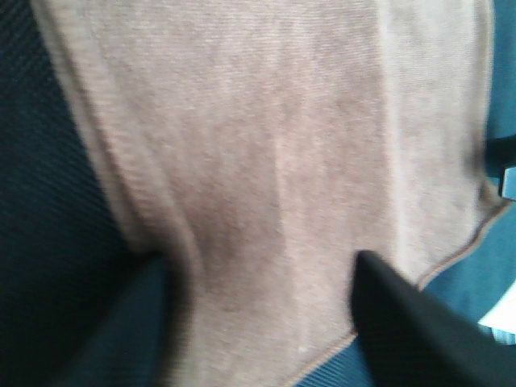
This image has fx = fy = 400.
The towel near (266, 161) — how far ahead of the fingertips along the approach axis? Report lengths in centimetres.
3 cm
